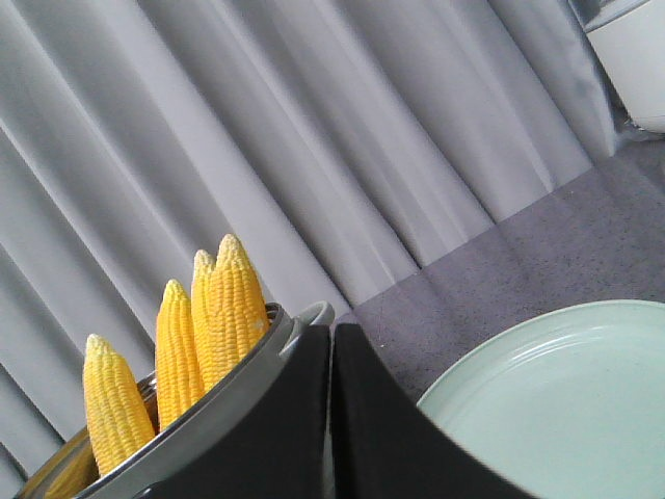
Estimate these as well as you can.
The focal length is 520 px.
Out of the pot at [207, 426] and the corn at [233, 301], which is closer to the end effector?
(A) the pot (B) the corn
(A)
Report the horizontal and vertical correction that brings the gripper in line with the green plate at [560, 405].
(A) 13.8 centimeters right / 13.7 centimeters up (B) 13.8 centimeters right / 13.7 centimeters down (C) 13.8 centimeters left / 13.7 centimeters down (D) 13.8 centimeters left / 13.7 centimeters up
(B)
How far forward is the green plate at [560, 405], measured from the fingertips along where the gripper points?
(A) 15.2 centimeters (B) 7.5 centimeters
(A)
